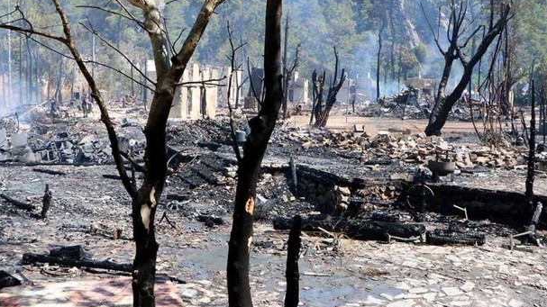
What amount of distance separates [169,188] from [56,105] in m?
23.0

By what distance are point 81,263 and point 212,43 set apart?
6718cm

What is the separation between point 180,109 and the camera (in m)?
29.1

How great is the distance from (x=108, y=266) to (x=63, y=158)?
39.1 feet

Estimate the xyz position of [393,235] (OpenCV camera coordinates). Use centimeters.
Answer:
(177, 121, 894)

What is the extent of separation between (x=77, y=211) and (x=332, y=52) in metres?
68.7

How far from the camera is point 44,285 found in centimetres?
506

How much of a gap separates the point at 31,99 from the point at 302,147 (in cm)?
3438

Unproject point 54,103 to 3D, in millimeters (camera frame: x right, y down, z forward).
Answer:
(-11320, -2614, 31390)

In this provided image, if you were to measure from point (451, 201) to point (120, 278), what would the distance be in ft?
22.6

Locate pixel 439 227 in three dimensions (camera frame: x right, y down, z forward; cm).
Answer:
(266, 118, 970)

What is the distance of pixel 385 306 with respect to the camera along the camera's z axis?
6217 millimetres

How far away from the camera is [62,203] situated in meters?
11.0

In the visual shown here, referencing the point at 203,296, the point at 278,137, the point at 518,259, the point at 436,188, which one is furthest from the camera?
the point at 278,137

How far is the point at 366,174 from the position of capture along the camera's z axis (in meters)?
11.7

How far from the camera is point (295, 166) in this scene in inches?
499

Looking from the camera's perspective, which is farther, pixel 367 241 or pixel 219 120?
pixel 219 120

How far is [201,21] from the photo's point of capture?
8.88 ft

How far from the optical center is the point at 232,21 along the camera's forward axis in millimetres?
73765

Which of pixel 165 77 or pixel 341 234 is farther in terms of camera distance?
pixel 341 234

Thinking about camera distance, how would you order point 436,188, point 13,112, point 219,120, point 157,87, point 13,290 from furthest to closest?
point 13,112
point 219,120
point 436,188
point 13,290
point 157,87

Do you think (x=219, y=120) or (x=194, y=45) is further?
(x=219, y=120)

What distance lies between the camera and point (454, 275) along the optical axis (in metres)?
7.30
